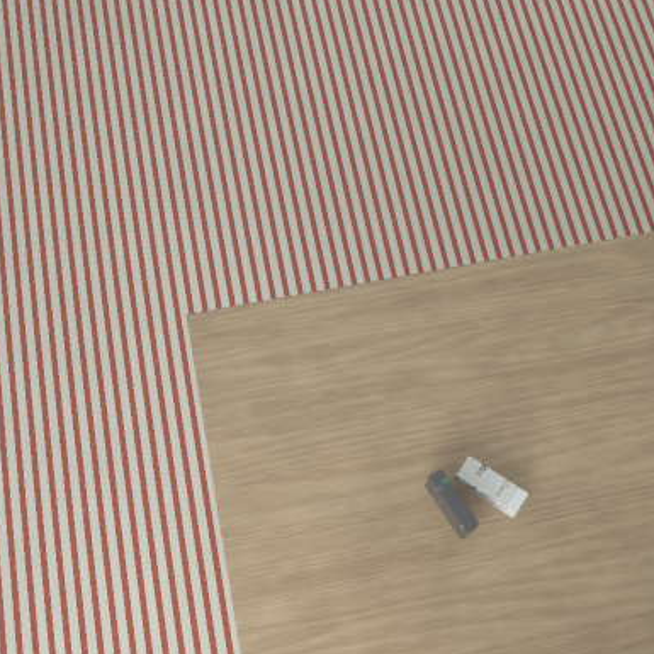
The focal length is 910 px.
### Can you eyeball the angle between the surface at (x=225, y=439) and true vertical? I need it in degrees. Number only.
90

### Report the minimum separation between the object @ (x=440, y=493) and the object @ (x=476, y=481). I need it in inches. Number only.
0.6

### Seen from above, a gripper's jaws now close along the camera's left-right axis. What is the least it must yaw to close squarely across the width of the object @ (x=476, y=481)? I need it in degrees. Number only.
55

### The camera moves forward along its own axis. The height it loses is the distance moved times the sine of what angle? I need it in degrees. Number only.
66

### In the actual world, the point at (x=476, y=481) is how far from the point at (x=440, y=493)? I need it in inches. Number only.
2.2

